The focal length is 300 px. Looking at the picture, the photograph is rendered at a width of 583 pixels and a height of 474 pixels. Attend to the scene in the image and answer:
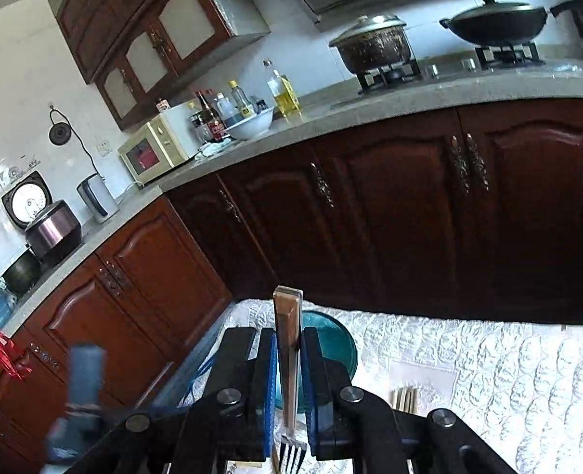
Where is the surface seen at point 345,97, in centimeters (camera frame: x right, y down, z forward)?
(18.1, -46.9, 90.5)

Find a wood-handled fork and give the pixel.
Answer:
(288, 354)

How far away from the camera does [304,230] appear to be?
102.3 cm

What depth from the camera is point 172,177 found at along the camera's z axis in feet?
3.889

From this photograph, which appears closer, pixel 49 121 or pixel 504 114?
pixel 504 114

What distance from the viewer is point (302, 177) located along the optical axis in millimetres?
887

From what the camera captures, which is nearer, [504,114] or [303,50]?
[504,114]

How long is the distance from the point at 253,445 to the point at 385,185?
784mm

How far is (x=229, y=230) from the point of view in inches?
47.85

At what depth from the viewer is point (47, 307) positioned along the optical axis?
81.3 cm

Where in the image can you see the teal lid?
(327,344)

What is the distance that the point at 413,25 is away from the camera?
2.837 ft

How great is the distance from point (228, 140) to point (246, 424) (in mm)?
1244

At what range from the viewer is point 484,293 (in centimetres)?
79.3

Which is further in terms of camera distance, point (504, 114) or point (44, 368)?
point (44, 368)

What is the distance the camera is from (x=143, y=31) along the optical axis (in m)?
1.062

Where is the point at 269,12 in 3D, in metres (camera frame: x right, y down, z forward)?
(-0.087, -1.035, 1.074)

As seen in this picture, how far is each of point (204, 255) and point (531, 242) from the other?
136.4 centimetres

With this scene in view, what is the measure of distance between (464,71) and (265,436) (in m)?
0.857
